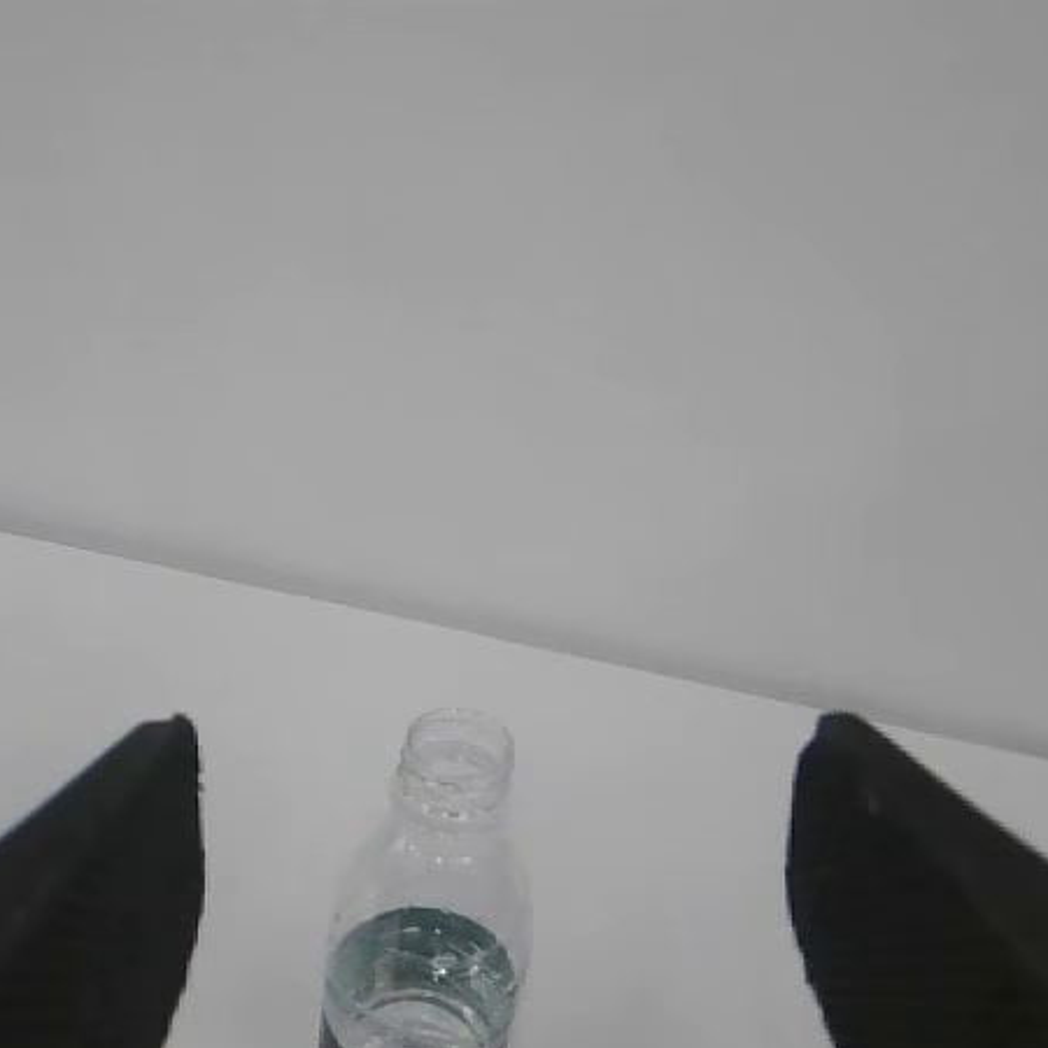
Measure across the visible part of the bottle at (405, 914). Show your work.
Actual size ≈ 5.4 cm
Opposite edges: (336, 908), (529, 926)
Size in pixels = √((529 - 336)² + (926 - 908)²) = 194 px
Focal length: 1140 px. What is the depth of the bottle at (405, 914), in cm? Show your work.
Depth = focal length × actual size / size in pixels = 1140 × 5.4 / 194 = 31.7 cm
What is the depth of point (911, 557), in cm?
58.1
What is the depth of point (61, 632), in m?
0.582
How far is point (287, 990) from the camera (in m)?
0.418
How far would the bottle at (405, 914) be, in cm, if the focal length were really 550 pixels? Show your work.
Depth = focal length × actual size / size in pixels = 550 × 5.4 / 194 = 15.3 cm
